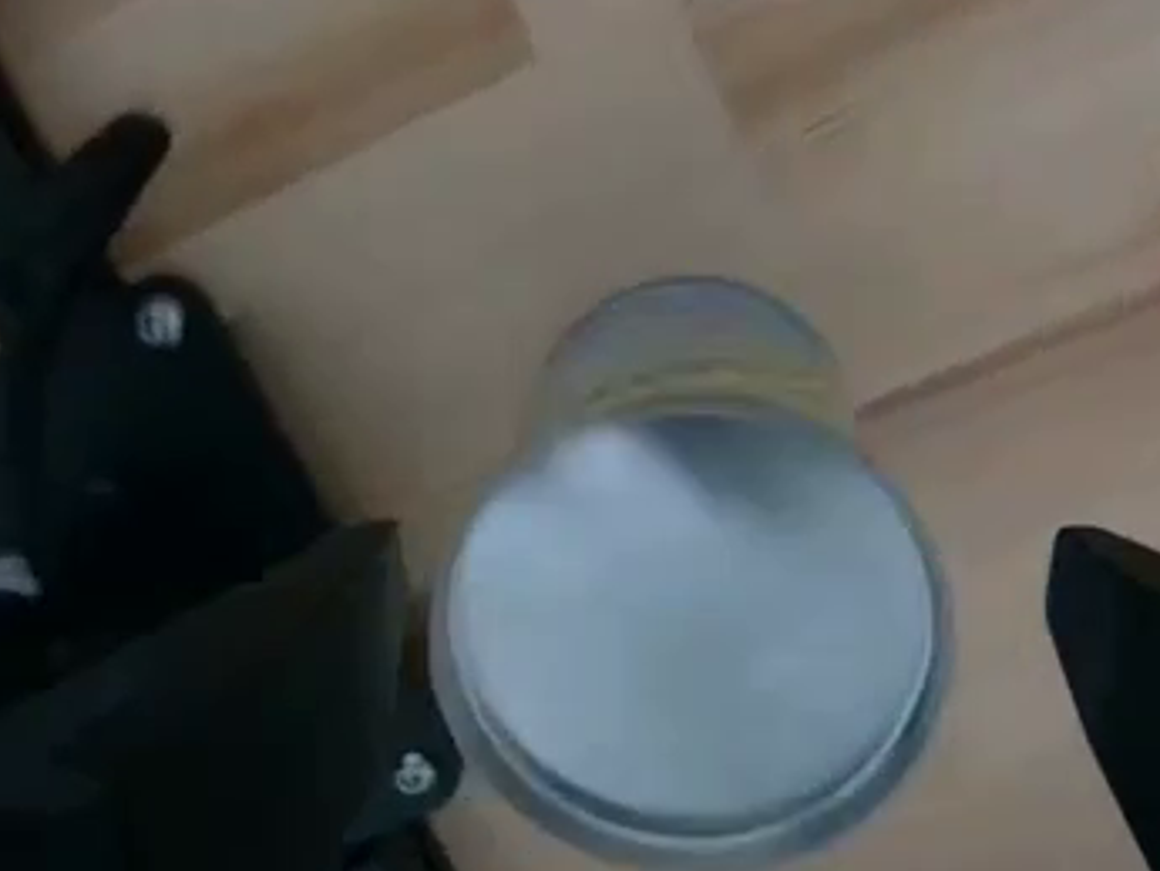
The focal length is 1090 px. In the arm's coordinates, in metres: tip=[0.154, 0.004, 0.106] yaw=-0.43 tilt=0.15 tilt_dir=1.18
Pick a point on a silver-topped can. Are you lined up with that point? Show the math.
Silver-topped can: at (690, 613)
Where the gripper would land: (731, 504)
Gap right in the image ≈ -0.004 m
Gap up in the image ≈ -0.015 m
Image right, in the arm's axes = (cos(yaw), sin(yaw)) = (cos(-0.43), sin(-0.43)) = (0.909, -0.417)
Image up, in the arm's axes = (-sin(yaw), cos(yaw)) = (0.417, 0.909)
Move = gap right × image right + gap up × image up = -0.004 × (0.909, -0.417) + (-0.015) × (0.417, 0.909) = (-0.010, -0.012) m
Target = tip + move = (0.154, 0.004) + (-0.010, -0.012) = (0.144, -0.008) m
Distance to move = √((-0.010)² + (-0.012)²) = 0.016 m
Lined up (within 0.02 m)? 0.016 < 0.02, so yes
